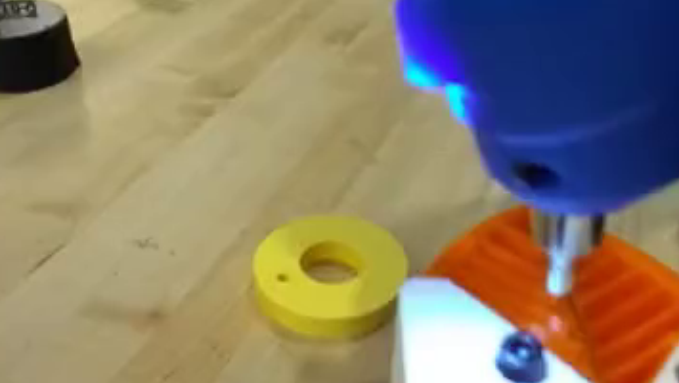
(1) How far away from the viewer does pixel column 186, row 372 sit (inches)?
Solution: Roughly 14.0 inches from the viewpoint.
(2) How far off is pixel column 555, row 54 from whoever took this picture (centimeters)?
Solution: It's about 7.9 centimeters away.
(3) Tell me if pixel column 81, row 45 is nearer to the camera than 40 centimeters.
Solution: no
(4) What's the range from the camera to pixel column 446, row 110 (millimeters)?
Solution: Its depth is about 584 millimeters.
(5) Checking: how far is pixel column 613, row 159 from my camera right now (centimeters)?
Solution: Maybe 8.7 centimeters.
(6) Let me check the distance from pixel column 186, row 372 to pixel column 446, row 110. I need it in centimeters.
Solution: They're about 32.5 centimeters apart.
